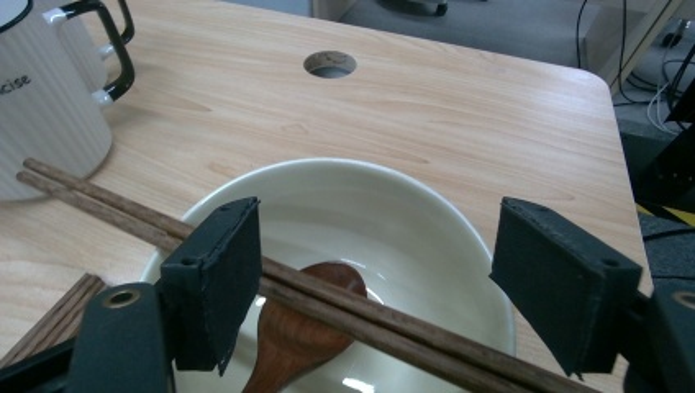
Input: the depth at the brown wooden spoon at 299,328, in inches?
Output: 5.2in
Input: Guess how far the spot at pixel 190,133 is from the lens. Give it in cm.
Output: 26.7cm
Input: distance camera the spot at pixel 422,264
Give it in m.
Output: 0.156m
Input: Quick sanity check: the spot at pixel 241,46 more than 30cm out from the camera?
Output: yes
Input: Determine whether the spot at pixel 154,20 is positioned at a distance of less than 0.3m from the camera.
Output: no
